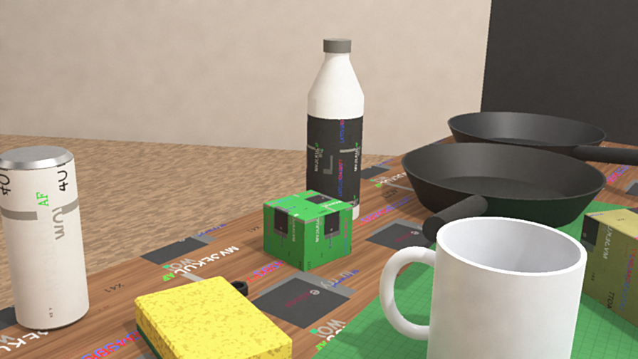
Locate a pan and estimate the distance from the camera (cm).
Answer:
[500, 180], 84.0 cm

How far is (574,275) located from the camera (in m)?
0.36

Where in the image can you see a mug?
(493,297)

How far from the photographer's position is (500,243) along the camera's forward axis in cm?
44.0

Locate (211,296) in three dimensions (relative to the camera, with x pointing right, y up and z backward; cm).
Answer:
(-8.2, -8.9, -47.1)

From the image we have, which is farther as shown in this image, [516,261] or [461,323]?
[516,261]

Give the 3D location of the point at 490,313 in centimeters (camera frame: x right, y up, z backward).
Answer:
(10.1, -7.9, -36.4)

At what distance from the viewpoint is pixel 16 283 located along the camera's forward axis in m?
0.46

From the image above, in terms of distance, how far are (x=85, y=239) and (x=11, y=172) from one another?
2463 millimetres

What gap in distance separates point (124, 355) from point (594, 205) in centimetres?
58.5

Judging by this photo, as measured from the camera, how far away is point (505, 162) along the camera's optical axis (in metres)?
0.85

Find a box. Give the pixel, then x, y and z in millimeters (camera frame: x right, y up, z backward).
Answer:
[307,229], at (-10, -46, -564)

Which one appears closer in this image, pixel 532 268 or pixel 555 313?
pixel 555 313

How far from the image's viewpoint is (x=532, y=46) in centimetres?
112.9

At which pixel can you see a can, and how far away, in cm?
(43, 236), 44.3 cm

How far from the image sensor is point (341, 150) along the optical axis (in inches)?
26.31

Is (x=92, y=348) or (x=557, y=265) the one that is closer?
(x=557, y=265)

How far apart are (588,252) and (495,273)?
0.22 metres

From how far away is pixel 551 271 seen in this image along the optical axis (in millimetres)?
423

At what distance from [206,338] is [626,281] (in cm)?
33.3

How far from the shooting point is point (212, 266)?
581 mm
